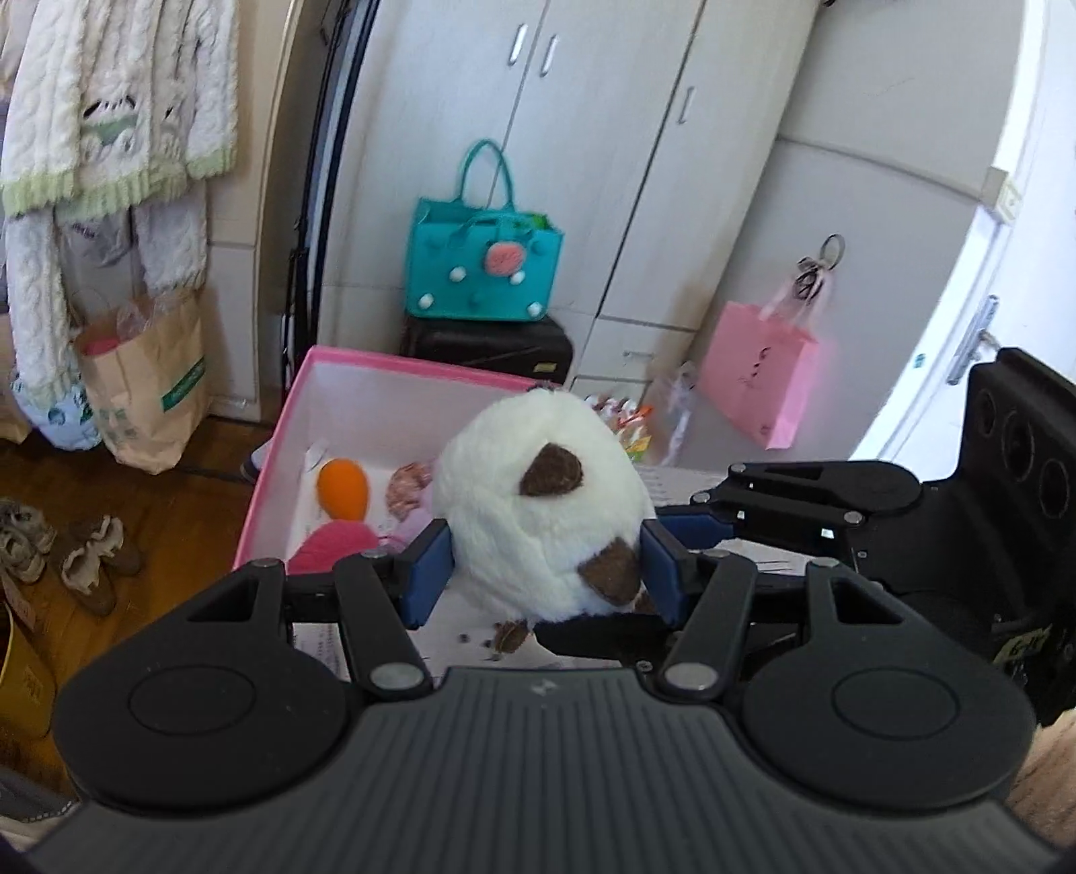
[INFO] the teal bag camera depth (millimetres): 929
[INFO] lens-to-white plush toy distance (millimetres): 134
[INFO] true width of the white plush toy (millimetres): 61
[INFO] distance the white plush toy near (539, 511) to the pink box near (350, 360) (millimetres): 258
